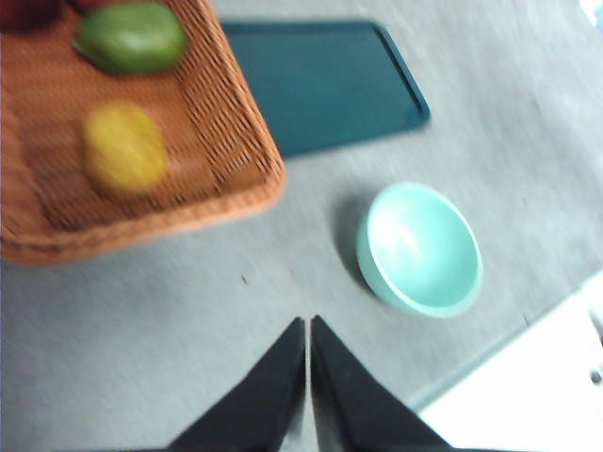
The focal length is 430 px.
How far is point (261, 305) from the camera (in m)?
0.347
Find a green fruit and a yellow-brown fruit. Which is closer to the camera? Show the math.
Green fruit: at (130, 39), depth ≈ 32.3 cm
Yellow-brown fruit: at (123, 147), depth ≈ 28.7 cm
Compare the depths: 28.7 < 32.3
Closer: yellow-brown fruit
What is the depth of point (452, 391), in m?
0.395
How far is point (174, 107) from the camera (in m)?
0.371
